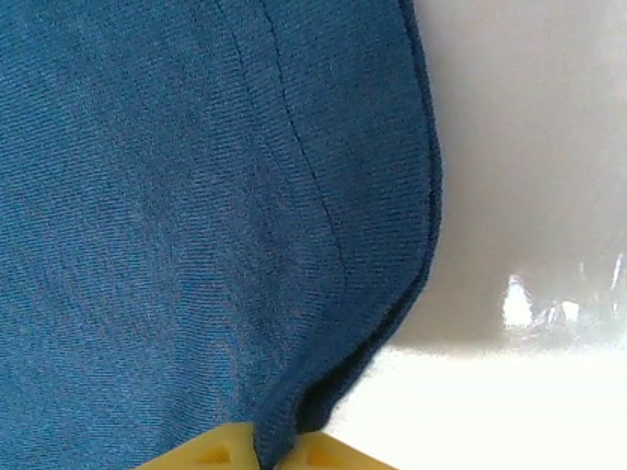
sensor-to-spot at 365,98 distance ... 9.3 cm
the spot at 514,329 depth estimate ... 10.0 cm
depth to the spot at 419,338 ... 10.5 cm
the spot at 190,208 depth value ... 10.6 cm
range the spot at 332,231 to the spot at 514,329 ... 3.4 cm
